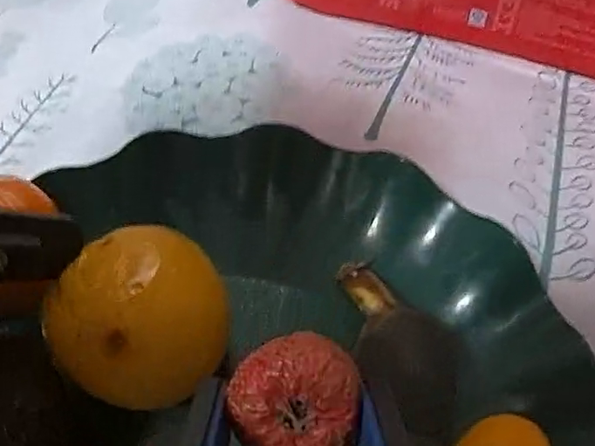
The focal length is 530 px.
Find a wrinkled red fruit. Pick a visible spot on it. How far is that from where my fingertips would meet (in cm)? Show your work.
Where the fingertips would meet: pixel (296, 401), depth ~ 12.9 cm
Wrinkled red fruit: pixel (295, 402), depth ~ 10.8 cm
Forward = object depth - fingertip depth = 10.8 - 12.9 = -2.1 cm
Right of the fingertips ~ 0.0 cm
Down from the fingertips ~ -0.6 cm
Straight-line distance = sqrt(forward**2 + right**2 + down**2) = sqrt((-2.1)**2 + 0.0**2 + (-0.6)**2) = 2.2 cm
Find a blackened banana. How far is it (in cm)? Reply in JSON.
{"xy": [404, 353], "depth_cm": 14.4}
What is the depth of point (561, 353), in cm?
14.7
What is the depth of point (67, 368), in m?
0.13
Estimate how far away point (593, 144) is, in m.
0.23
